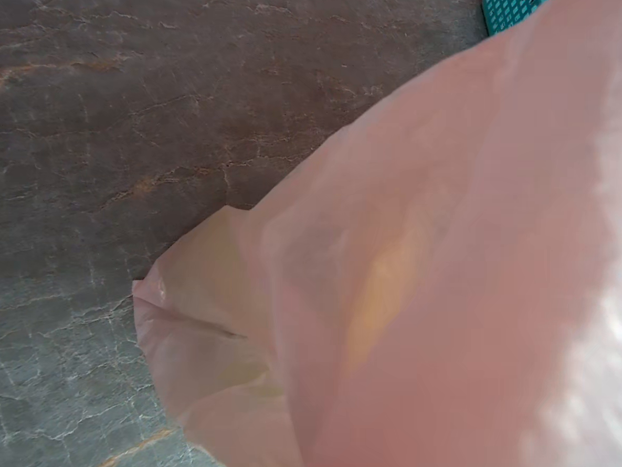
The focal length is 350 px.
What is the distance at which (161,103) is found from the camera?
1.040ft

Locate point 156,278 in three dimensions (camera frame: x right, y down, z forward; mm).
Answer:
(-112, 30, 285)

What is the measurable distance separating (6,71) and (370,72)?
1.036ft

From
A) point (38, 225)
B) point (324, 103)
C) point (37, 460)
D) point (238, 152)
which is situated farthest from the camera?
point (324, 103)

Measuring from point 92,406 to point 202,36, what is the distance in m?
0.292

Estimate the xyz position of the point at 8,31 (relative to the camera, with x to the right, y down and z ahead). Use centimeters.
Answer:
(-21.9, -14.1, 29.2)

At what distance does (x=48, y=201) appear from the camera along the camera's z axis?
0.278 meters

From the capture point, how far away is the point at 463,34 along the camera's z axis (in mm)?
470

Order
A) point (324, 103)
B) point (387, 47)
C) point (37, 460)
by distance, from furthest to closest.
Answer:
point (387, 47), point (324, 103), point (37, 460)

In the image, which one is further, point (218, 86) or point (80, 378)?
point (218, 86)

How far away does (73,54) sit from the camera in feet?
0.994

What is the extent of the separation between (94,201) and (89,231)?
0.070 feet

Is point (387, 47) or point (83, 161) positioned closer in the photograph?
point (83, 161)

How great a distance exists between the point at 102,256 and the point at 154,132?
0.326 feet

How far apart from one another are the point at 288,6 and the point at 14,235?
1.012ft

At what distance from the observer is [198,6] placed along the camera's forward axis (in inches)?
13.62

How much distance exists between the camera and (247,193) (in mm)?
325

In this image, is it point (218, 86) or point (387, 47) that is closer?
point (218, 86)

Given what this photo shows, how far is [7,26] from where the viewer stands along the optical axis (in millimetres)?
293

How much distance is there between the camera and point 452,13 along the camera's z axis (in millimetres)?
472

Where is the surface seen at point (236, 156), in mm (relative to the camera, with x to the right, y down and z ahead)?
(-63, -65, 328)

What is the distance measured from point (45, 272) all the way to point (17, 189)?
5.8 centimetres

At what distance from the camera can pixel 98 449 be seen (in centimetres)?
25.8
